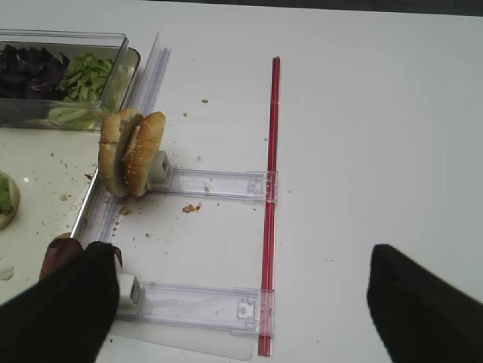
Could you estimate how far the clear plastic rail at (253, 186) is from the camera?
16.0 inches
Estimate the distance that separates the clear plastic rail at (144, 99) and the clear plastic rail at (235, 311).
11.7 inches
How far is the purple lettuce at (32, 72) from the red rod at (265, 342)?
17.1 inches
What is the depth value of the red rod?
12.3 inches
